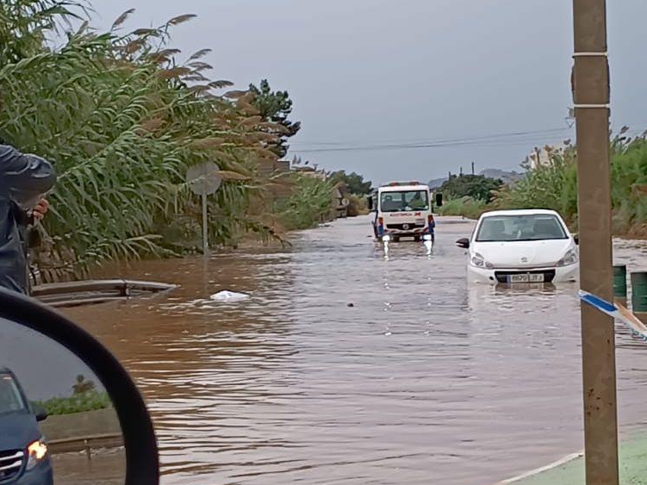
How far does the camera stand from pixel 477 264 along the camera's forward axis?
21.0 meters

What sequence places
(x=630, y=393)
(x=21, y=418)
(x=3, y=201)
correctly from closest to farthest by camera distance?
1. (x=21, y=418)
2. (x=3, y=201)
3. (x=630, y=393)

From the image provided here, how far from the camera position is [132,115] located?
25.1 metres

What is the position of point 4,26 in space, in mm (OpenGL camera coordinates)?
(-4546, 3082, -19600)

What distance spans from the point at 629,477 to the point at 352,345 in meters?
7.29

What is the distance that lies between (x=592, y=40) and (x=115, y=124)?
18.6m

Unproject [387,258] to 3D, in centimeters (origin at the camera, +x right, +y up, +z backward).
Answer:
(156, -38, -3347)

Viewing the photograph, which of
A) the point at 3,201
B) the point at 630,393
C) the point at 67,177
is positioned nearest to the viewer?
the point at 3,201

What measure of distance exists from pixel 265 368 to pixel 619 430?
13.7ft

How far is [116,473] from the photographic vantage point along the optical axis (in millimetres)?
2400

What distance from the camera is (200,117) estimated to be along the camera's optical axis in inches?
1278

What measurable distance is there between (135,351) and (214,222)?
20.6 meters

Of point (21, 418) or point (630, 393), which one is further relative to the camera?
point (630, 393)

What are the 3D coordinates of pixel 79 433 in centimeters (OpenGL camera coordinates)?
(-42, -33, -237)

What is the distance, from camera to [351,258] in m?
33.9

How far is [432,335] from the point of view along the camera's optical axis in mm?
14604

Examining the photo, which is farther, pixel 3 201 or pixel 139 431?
pixel 3 201

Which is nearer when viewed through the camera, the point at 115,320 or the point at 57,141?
the point at 115,320

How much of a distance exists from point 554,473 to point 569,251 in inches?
543

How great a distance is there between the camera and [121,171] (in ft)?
72.8

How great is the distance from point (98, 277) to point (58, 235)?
131 inches

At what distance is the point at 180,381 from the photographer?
1157 cm

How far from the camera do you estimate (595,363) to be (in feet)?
18.2
